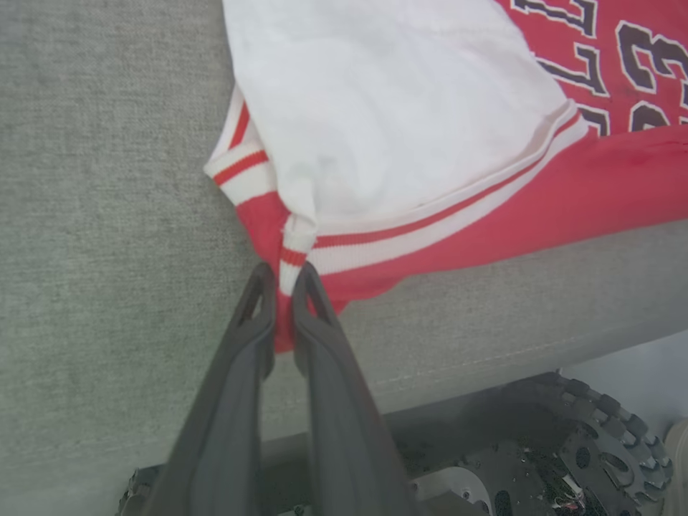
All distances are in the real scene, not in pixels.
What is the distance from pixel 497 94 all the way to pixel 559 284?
0.340ft

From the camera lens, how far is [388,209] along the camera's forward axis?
0.113 meters

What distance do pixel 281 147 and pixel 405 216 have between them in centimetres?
4.5

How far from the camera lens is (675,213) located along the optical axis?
20.5 cm

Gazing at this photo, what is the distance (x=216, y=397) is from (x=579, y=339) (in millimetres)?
214

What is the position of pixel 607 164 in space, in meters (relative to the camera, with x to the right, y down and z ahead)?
(0.126, -0.045, 0.179)

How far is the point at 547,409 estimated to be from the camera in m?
0.492

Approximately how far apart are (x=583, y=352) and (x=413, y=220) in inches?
6.56

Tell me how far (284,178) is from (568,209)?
132mm

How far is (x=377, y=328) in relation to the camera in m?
0.149

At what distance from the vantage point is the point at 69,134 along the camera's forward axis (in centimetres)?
9.8

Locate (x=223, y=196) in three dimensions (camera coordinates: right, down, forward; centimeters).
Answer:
(-4.1, -2.1, 11.7)

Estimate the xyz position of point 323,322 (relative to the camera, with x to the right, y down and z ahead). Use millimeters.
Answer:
(-5, 15, 81)

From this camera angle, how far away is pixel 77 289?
0.328 ft

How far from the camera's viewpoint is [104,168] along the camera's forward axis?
0.102m

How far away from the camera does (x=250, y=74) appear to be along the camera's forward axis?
10.6 centimetres

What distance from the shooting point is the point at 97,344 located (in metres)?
0.103

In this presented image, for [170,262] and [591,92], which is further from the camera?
[591,92]

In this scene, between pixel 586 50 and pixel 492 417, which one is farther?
pixel 492 417

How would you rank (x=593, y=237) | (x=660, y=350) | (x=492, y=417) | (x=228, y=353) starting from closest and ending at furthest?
(x=228, y=353), (x=593, y=237), (x=492, y=417), (x=660, y=350)

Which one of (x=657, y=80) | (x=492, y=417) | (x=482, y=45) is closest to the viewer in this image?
(x=482, y=45)

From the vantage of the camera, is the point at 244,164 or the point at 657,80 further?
the point at 657,80

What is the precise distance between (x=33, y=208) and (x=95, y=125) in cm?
3.2
